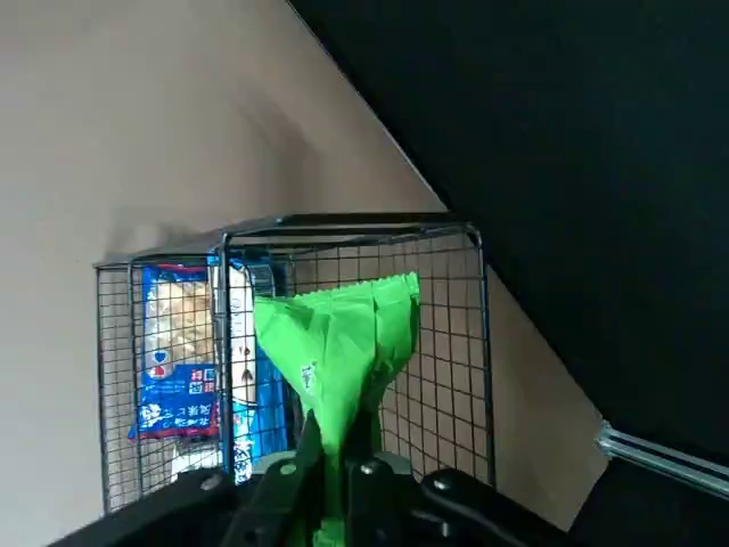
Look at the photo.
camera-to-green chips at pixel [340, 353] distance (inches)	5.0
depth to pixel [95, 443] (inches)	19.4
pixel [122, 199] z distance from camera (inches)	20.0
true distance the green chips at pixel [340, 353] to pixel [409, 481] (inches)	1.5
camera range to pixel [409, 481] (inches)	4.2
viewer distance to pixel [202, 353] (inches)	19.5
